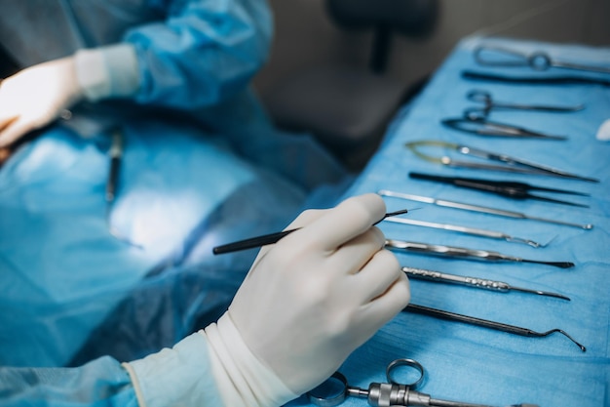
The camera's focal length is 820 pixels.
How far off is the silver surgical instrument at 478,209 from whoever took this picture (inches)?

That's 25.8 in.

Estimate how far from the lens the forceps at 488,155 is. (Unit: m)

Looks like 0.714 m.

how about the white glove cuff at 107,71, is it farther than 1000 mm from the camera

No.

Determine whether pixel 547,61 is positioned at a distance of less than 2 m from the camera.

Yes.

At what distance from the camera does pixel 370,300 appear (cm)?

It's roughly 53.2 cm from the lens.

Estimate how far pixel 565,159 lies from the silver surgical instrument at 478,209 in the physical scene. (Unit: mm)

roughly 109 mm

